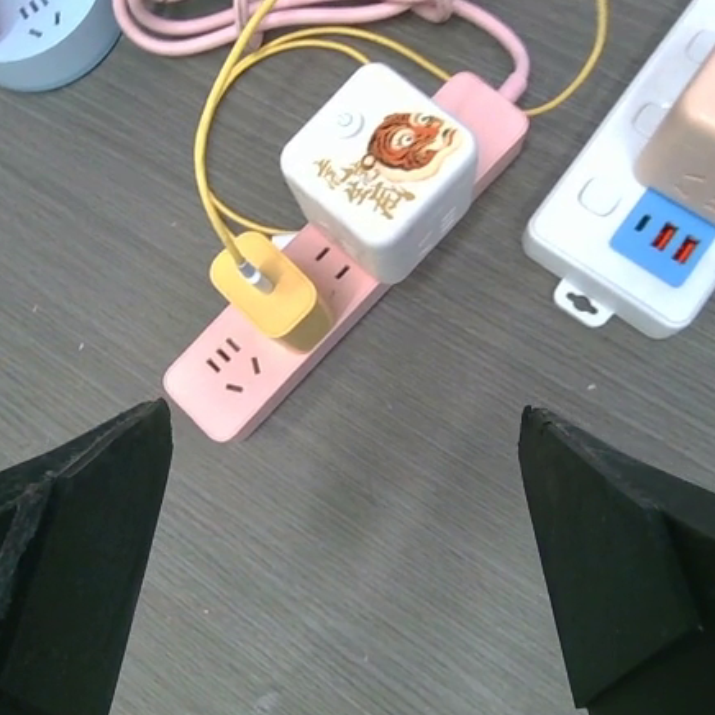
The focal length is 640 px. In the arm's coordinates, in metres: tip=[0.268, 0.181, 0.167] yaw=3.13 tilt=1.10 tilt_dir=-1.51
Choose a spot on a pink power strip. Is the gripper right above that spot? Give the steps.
Pink power strip: pixel (228, 381)
Going straight down, the gripper lands at: (394, 455)
Error right in the image ≈ -0.070 m
Error up in the image ≈ 0.031 m
Image right, in the arm's axes = (cos(yaw), sin(yaw)) = (cos(3.13), sin(3.13)) = (-1.000, 0.012)
Image up, in the arm's axes = (-sin(yaw), cos(yaw)) = (-0.012, -1.000)
Move = error right × image right + error up × image up = -0.070 × (-1.000, 0.012) + 0.031 × (-0.012, -1.000) = (0.070, -0.032) m
Target = tip + move = (0.268, 0.181) + (0.070, -0.032) = (0.338, 0.149) m
Length of the move = √(0.070² + (-0.032)²) = 0.077 m
Lined up (within 0.02 m)? 0.077 ≥ 0.02, so no
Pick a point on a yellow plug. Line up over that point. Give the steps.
Yellow plug: pixel (291, 315)
Going straight down, the gripper lands at: (394, 455)
Error right in the image ≈ -0.033 m
Error up in the image ≈ 0.048 m
Image right, in the arm's axes = (cos(yaw), sin(yaw)) = (cos(3.13), sin(3.13)) = (-1.000, 0.012)
Image up, in the arm's axes = (-sin(yaw), cos(yaw)) = (-0.012, -1.000)
Move = error right × image right + error up × image up = -0.033 × (-1.000, 0.012) + 0.048 × (-0.012, -1.000) = (0.032, -0.048) m
Target = tip + move = (0.268, 0.181) + (0.032, -0.048) = (0.300, 0.133) m
Length of the move = √(0.032² + (-0.048)²) = 0.058 m
Lined up already (within 0.02 m)? 0.058 ≥ 0.02, so no
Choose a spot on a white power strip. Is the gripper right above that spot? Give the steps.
White power strip: pixel (589, 204)
Going straight down, the gripper lands at: (394, 455)
Error right in the image ≈ 0.087 m
Error up in the image ≈ 0.103 m
Image right, in the arm's axes = (cos(yaw), sin(yaw)) = (cos(3.13), sin(3.13)) = (-1.000, 0.012)
Image up, in the arm's axes = (-sin(yaw), cos(yaw)) = (-0.012, -1.000)
Move = error right × image right + error up × image up = 0.087 × (-1.000, 0.012) + 0.103 × (-0.012, -1.000) = (-0.088, -0.102) m
Target = tip + move = (0.268, 0.181) + (-0.088, -0.102) = (0.180, 0.079) m
Length of the move = √((-0.088)² + (-0.102)²) = 0.135 m
Lined up (within 0.02 m)? 0.135 ≥ 0.02, so no
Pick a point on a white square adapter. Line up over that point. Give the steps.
White square adapter: pixel (377, 171)
Going straight down, the gripper lands at: (394, 455)
Error right in the image ≈ 0.002 m
Error up in the image ≈ 0.095 m
Image right, in the arm's axes = (cos(yaw), sin(yaw)) = (cos(3.13), sin(3.13)) = (-1.000, 0.012)
Image up, in the arm's axes = (-sin(yaw), cos(yaw)) = (-0.012, -1.000)
Move = error right × image right + error up × image up = 0.002 × (-1.000, 0.012) + 0.095 × (-0.012, -1.000) = (-0.003, -0.095) m
Target = tip + move = (0.268, 0.181) + (-0.003, -0.095) = (0.265, 0.086) m
Length of the move = √((-0.003)² + (-0.095)²) = 0.095 m
Lined up already (within 0.02 m)? 0.095 ≥ 0.02, so no
